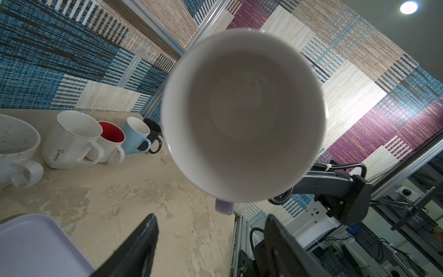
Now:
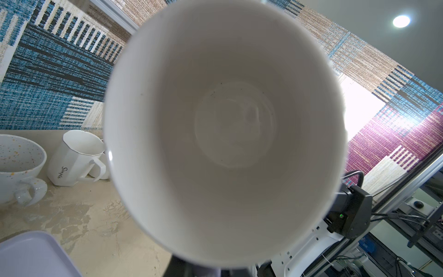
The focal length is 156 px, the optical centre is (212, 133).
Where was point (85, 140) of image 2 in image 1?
[81, 121]
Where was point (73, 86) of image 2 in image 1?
[64, 62]
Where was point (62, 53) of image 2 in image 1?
[50, 23]
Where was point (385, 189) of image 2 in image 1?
[377, 177]
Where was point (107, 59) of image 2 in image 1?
[101, 34]
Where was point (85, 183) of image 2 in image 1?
[83, 166]
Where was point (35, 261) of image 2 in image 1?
[36, 243]
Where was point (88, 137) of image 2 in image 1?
[84, 118]
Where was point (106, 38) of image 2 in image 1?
[98, 9]
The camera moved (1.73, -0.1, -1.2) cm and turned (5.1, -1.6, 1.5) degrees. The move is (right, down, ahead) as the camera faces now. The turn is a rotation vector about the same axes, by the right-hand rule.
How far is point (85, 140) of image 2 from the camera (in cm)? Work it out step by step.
Match in image 1: (81, 121)
Lens distortion: small
Corrected for the turn = (81, 121) rotated by (-5.1, 1.6, -1.5) degrees = (88, 138)
Parallax in x = 88 − 85 = 3 px, too small to triangulate
Estimated depth ≈ 39.8 cm
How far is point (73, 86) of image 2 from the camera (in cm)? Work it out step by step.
Match in image 1: (64, 62)
Lens distortion: small
Corrected for the turn = (64, 62) rotated by (-5.1, 1.6, -1.5) degrees = (75, 83)
Parallax in y = 83 − 86 = -3 px, too small to triangulate
Estimated depth ≈ 46.8 cm
